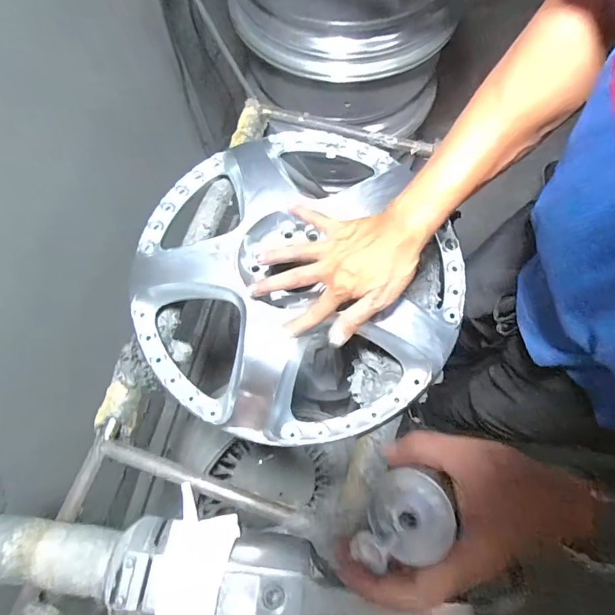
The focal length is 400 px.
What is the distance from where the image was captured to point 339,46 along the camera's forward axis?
2.392 feet

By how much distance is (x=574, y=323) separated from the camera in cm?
37.9

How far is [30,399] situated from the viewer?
76.8 cm

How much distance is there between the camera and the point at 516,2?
1.58 metres

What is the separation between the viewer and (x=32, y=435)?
2.532 ft

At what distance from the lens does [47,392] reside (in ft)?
2.59

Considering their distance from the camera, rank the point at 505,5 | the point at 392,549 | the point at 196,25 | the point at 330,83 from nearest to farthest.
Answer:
the point at 392,549 → the point at 330,83 → the point at 196,25 → the point at 505,5

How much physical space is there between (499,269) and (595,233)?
272 mm

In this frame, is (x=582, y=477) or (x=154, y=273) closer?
(x=582, y=477)

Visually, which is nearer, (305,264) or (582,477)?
(582,477)

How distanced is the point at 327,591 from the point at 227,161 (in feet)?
1.79

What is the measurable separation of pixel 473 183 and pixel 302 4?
521 millimetres

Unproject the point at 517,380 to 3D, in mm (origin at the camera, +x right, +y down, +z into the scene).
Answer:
(303, 105, 579)

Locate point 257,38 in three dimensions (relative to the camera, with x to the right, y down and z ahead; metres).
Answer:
(-0.096, -0.520, 0.761)

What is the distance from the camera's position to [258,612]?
1.296ft

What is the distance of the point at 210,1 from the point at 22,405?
92.4cm

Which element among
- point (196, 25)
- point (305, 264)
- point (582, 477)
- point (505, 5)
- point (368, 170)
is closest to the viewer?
point (582, 477)

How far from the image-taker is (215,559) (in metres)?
0.40

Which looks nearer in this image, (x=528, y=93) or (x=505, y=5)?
(x=528, y=93)

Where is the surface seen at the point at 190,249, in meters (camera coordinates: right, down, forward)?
(-0.148, -0.073, 0.505)

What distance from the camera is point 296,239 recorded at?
55.4 cm

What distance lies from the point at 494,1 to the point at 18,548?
82.04 inches

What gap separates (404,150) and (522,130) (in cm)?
30.5
